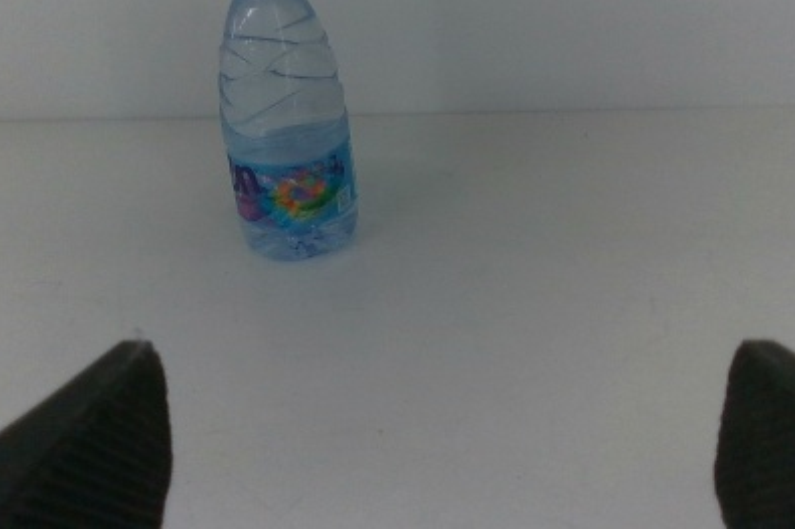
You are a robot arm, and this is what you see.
How far left/right must the TCP travel to sit in line with the bottle?

Left: 6.1 cm

Along the direction of approach, how far does the bottle lie ahead of the tips?

32.9 cm

